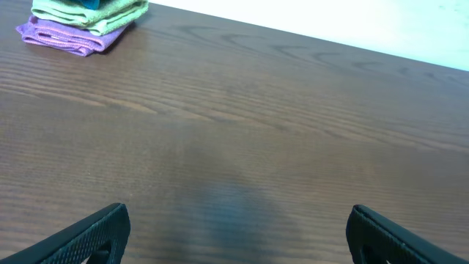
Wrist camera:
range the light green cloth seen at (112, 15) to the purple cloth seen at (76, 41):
7 centimeters.
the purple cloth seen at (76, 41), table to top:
3 centimeters.
